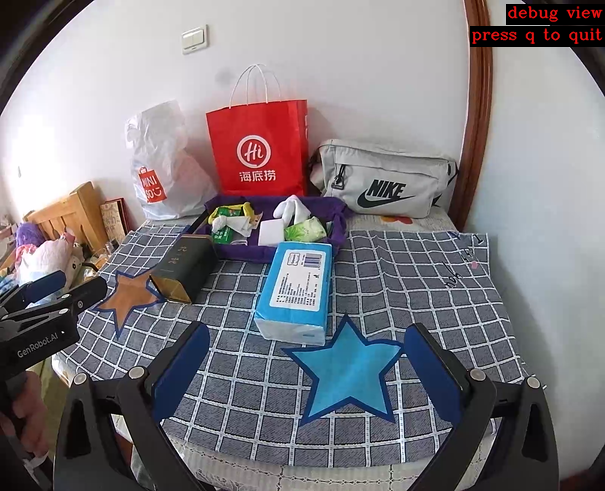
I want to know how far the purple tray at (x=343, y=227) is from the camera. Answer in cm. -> Close to 49.9 centimeters.
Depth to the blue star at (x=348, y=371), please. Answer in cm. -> Its depth is about 26.9 centimeters.
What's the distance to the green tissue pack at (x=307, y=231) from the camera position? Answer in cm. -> It's roughly 44.9 centimeters from the lens.
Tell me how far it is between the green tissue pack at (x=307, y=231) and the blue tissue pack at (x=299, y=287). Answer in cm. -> roughly 16.5 centimeters
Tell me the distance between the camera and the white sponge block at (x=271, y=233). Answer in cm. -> The depth is 45.4 centimeters.
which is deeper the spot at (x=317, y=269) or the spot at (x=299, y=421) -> The spot at (x=317, y=269) is more distant.
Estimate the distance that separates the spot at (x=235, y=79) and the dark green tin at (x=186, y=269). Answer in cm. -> ~52.8 centimeters
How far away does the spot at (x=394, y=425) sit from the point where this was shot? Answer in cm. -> 20.8 centimeters.
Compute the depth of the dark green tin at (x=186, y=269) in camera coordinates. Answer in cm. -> Close to 34.4 centimeters.
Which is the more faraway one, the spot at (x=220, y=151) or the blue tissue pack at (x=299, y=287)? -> Probably the spot at (x=220, y=151).
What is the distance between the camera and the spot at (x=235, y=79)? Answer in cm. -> Somewhere near 48.1 centimeters.
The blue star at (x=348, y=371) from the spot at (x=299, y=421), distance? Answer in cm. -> 9.1 centimeters
